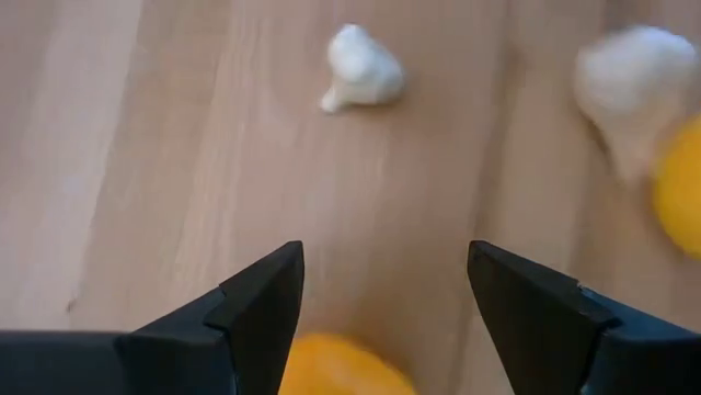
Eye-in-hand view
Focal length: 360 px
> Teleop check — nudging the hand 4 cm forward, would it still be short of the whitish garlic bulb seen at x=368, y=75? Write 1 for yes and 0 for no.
1
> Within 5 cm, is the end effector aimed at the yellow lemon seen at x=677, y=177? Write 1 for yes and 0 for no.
0
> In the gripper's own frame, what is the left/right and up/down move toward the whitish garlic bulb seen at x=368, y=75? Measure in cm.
0.4 cm left / 5.4 cm up.
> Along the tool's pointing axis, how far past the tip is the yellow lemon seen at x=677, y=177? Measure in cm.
Roughly 4.4 cm.
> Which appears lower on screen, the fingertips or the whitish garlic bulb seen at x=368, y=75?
The fingertips.
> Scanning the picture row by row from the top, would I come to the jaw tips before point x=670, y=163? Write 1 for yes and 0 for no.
0.
